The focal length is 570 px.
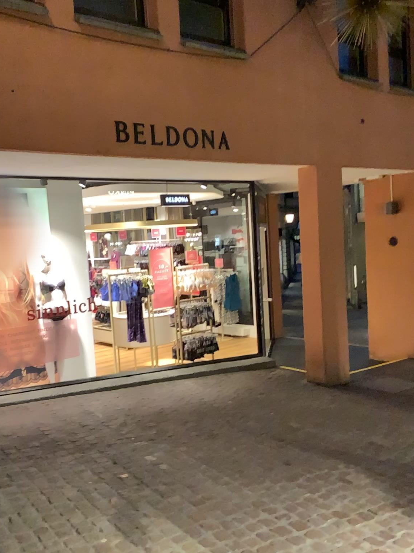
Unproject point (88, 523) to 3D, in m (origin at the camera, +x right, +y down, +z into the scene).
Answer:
(-0.65, 1.36, 3.11)

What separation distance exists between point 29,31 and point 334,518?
156 inches

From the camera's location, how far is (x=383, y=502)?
11.7 feet

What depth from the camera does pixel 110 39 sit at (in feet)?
15.7

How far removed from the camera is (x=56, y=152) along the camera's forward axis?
4.46 m

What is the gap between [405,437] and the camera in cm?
476

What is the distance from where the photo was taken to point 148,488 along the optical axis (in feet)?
11.9

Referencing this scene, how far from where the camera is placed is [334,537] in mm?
3098

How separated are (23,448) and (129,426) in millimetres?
954

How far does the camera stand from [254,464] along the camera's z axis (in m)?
4.11

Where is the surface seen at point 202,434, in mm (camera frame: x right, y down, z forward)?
(-38, 1303, 4722)

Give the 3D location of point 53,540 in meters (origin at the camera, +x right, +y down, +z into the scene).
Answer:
(-0.79, 1.36, 2.91)

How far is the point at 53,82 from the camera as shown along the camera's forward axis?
443cm

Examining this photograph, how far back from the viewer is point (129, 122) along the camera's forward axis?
4.91 m
